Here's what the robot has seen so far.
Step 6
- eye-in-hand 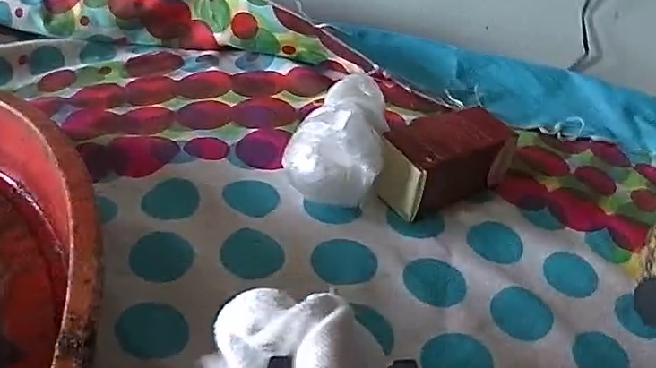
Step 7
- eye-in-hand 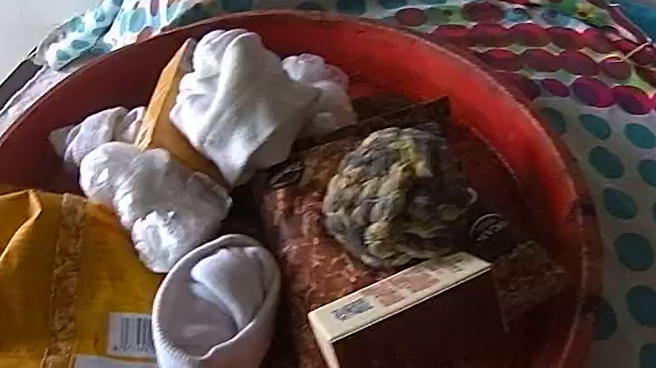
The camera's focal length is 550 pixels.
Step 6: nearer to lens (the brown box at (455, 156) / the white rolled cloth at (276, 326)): white rolled cloth
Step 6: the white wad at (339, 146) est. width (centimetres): 3
